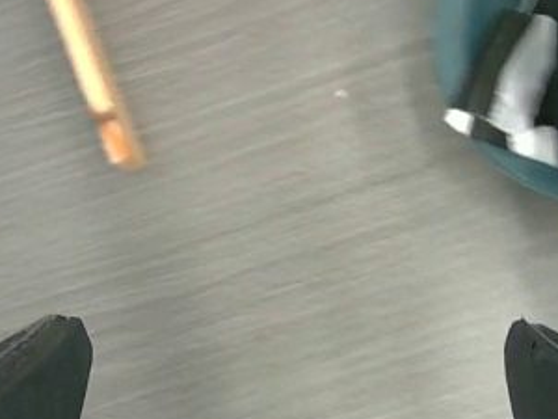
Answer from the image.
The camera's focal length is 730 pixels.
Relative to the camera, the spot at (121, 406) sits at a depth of 42.7 cm.
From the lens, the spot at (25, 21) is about 46.6 cm away.
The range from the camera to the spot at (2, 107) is 46.3 cm.
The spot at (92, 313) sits 43.7 cm from the camera.
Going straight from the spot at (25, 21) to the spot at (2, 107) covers 5.5 cm.
